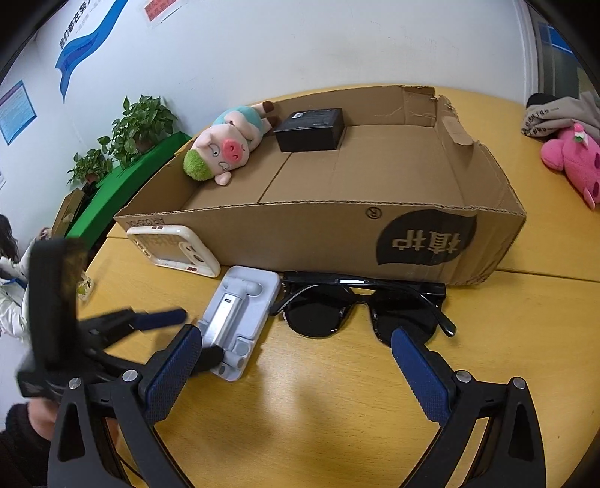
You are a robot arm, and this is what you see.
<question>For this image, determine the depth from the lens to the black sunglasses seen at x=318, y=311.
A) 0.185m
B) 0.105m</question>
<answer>A</answer>
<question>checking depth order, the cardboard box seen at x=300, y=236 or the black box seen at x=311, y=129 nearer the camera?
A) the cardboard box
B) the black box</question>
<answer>A</answer>
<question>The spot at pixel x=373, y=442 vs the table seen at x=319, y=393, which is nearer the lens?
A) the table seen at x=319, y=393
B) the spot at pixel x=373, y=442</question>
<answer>B</answer>
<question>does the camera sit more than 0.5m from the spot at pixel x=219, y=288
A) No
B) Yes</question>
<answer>A</answer>
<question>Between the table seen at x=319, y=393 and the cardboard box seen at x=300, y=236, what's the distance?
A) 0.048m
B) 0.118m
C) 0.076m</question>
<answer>B</answer>
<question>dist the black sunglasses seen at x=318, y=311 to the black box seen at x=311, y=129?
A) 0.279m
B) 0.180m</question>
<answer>A</answer>
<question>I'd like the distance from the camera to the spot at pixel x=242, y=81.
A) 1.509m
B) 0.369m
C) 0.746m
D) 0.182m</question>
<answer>C</answer>
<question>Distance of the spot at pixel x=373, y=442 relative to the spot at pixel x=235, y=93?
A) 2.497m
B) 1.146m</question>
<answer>B</answer>
